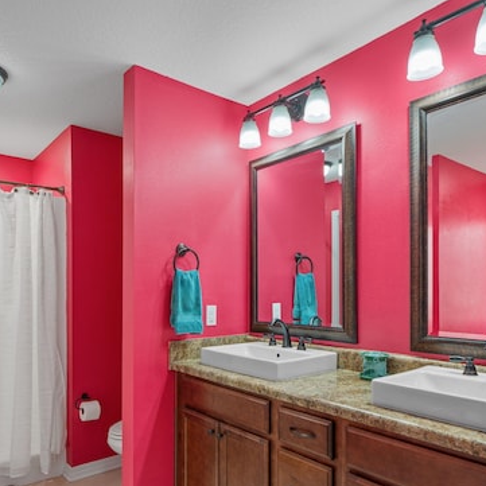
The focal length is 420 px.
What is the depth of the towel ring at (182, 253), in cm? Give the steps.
Endpoints: (178, 243), (177, 269)
Physical span ≈ 13.7 cm
Span in pixels = √((178 - 177)² + (269 - 243)²) = 26 px
Depth = focal length · physical span / span in pixels = 420 · 13.7 / 26 = 221.3 cm
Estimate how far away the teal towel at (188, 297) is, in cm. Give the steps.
Endpoints: (186, 270), (186, 334)
Physical span ≈ 33.9 cm
Span in pixels = 334 - 270 = 64 px
Depth = focal length · physical span / span in pixels = 420 · 33.9 / 64 = 222.5 cm
